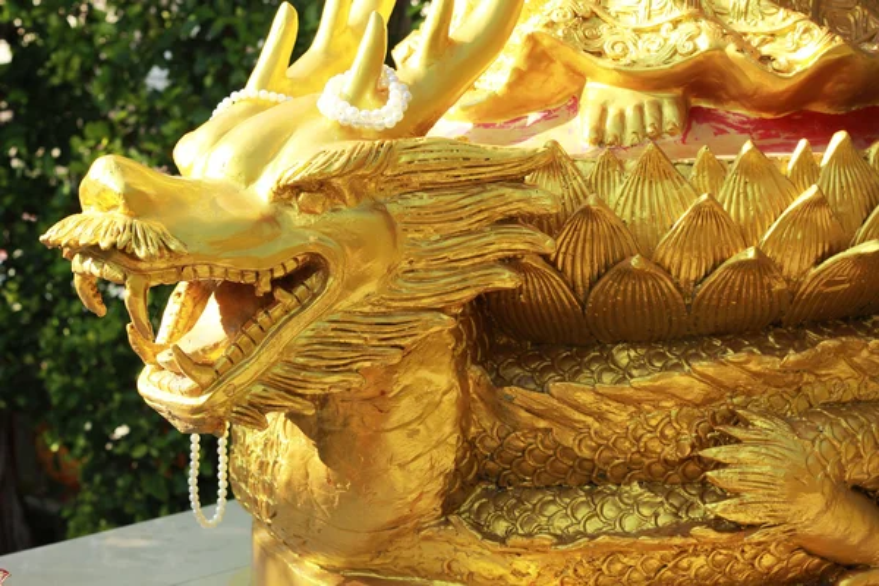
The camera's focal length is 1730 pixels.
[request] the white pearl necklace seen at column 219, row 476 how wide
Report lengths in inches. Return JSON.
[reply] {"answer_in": 1.5}
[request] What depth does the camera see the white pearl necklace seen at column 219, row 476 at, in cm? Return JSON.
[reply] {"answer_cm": 184.0}
